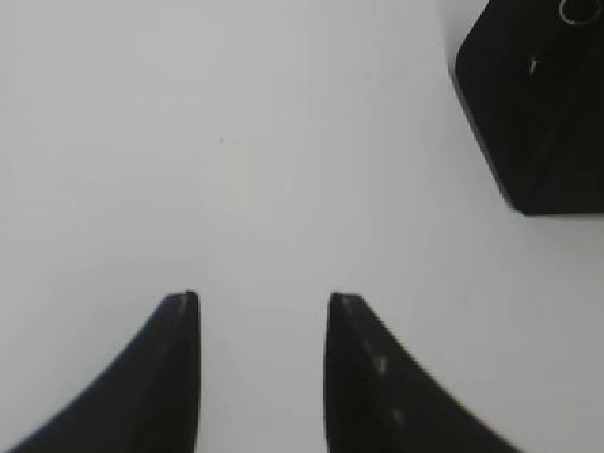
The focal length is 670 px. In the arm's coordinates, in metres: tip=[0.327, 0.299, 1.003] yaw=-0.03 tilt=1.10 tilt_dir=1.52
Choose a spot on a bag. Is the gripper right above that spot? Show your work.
Bag: pixel (570, 64)
Going straight down, the gripper lands: below the picture
Error right in the picture ≈ 0.188 m
Error up in the picture ≈ 0.254 m
Picture right, in the arm's axes = (cos(yaw), sin(yaw)) = (cos(-0.03), sin(-0.03)) = (1.000, -0.030)
Picture up, in the arm's axes = (-sin(yaw), cos(yaw)) = (0.030, 1.000)
Move = error right × picture right + error up × picture up = 0.188 × (1.000, -0.030) + 0.254 × (0.030, 1.000) = (0.196, 0.248) m
Target = tip + move = (0.327, 0.299) + (0.196, 0.248) = (0.523, 0.547) m
Length of the move = √(0.196² + 0.248²) = 0.316 m
Lined up (within 0.02 m)? 0.316 ≥ 0.02, so no
